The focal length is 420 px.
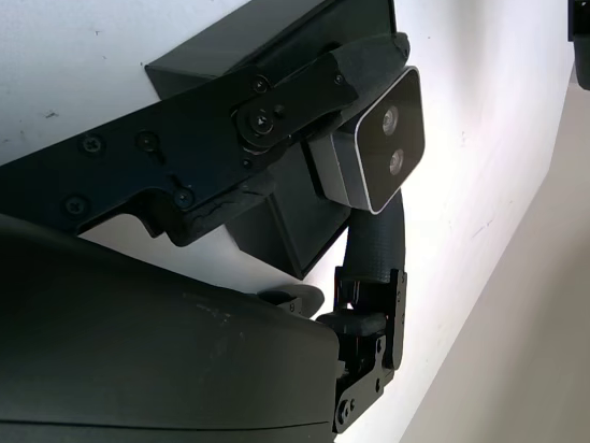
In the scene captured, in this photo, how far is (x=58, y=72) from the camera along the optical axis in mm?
108

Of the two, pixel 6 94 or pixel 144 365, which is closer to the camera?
pixel 144 365

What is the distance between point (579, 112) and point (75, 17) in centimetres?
89.4

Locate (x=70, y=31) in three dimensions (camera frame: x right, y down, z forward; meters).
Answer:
(-0.057, -0.048, 0.107)

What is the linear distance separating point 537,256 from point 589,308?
104 millimetres

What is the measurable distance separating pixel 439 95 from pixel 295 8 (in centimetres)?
20.0

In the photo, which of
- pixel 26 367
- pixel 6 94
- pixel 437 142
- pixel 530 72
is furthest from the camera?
pixel 530 72

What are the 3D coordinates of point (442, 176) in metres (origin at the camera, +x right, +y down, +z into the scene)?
(0.124, -0.038, 0.352)

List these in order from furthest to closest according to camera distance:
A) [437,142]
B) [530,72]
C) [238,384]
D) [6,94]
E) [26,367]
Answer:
[530,72]
[437,142]
[6,94]
[238,384]
[26,367]

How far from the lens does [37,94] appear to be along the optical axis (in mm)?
107

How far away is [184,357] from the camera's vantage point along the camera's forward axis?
0.217ft

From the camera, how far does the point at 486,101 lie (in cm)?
37.8

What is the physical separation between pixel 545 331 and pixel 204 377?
687 mm

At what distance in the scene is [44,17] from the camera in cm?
10.2

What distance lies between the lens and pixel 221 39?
0.400ft

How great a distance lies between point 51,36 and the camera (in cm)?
10.5

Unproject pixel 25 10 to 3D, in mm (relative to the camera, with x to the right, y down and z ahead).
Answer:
(-63, -49, 100)

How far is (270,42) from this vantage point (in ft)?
0.367

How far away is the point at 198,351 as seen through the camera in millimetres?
68

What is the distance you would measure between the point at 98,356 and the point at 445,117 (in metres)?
0.311

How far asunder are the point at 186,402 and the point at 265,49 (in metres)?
0.086

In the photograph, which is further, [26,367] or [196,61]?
[196,61]

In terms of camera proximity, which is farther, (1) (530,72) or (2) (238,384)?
(1) (530,72)
